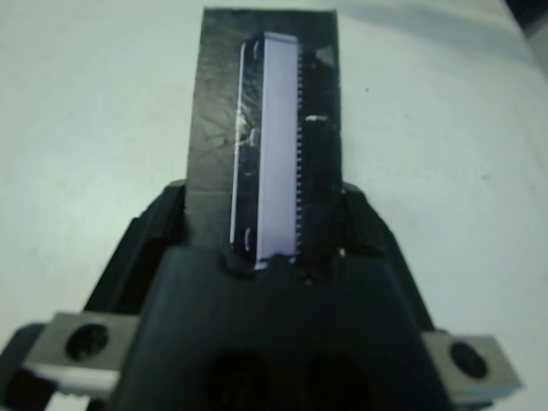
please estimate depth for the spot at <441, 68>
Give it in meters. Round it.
Judging by eye, the spot at <441, 68> is 0.24m from the camera.

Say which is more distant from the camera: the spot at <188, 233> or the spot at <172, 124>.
For the spot at <188, 233> versus the spot at <172, 124>, the deeper object is the spot at <172, 124>.

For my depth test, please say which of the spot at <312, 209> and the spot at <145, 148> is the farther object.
Comparing the spot at <312, 209> with the spot at <145, 148>, the object at greater depth is the spot at <145, 148>.

